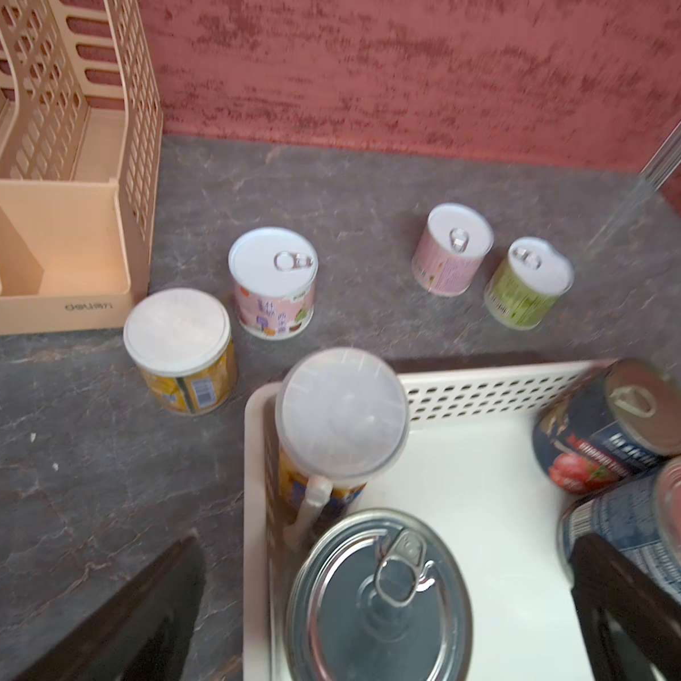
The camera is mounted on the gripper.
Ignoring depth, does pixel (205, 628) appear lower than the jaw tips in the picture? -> Yes.
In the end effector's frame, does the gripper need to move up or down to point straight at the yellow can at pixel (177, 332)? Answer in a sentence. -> To aim directly at the yellow can at pixel (177, 332), the end effector must shift, in its own frame, down.
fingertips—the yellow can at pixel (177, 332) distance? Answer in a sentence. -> The gap from the gripper tips to the yellow can at pixel (177, 332) is around 22.9 cm.
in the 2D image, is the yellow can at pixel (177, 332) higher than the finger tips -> Yes.
